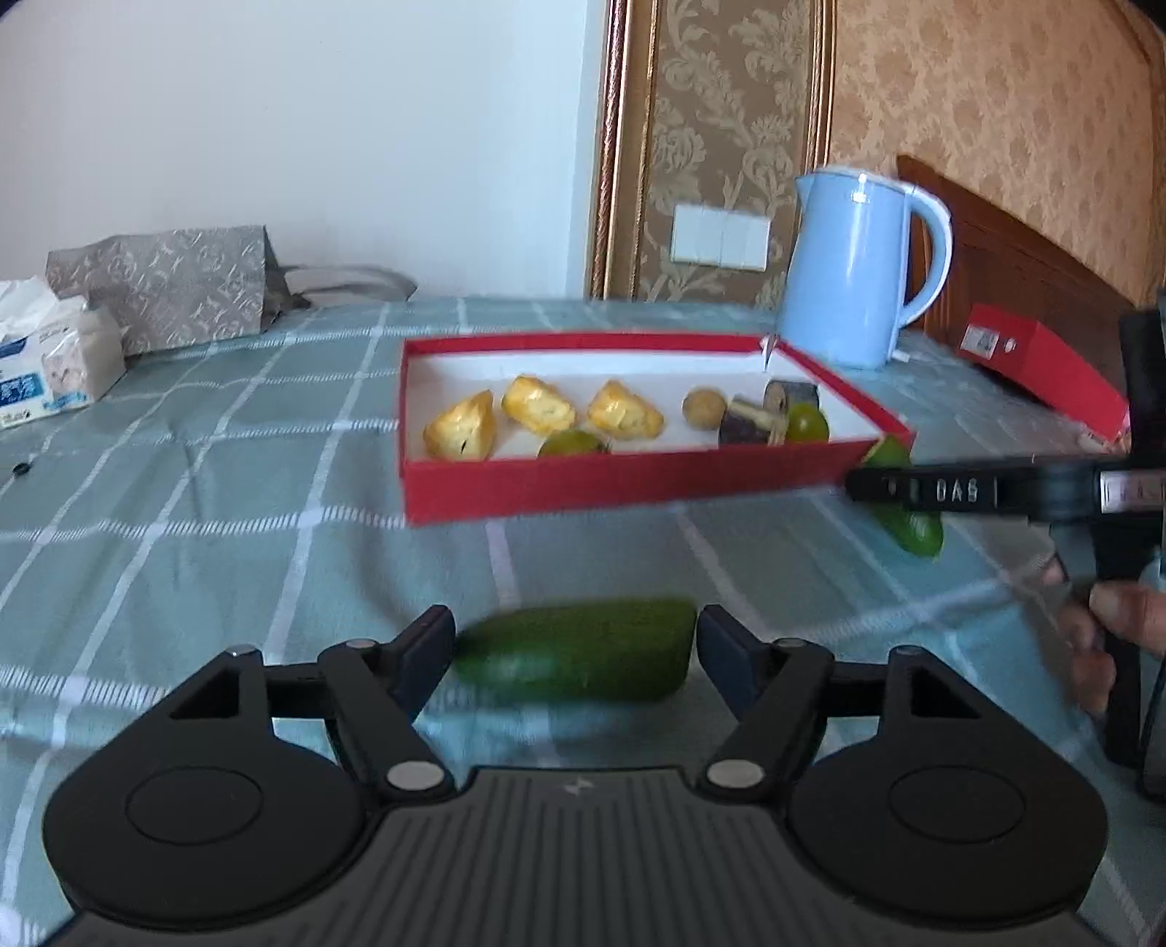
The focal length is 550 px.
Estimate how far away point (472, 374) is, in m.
0.40
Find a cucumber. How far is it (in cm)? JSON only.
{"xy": [601, 649], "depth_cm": 13.3}
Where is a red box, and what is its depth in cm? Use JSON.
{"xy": [682, 465], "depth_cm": 26.3}
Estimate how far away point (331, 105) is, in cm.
61.2
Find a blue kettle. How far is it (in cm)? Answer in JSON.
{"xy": [839, 310], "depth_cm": 56.2}
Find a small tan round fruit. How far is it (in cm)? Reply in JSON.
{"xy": [702, 406], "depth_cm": 34.9}
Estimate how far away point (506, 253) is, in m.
0.81
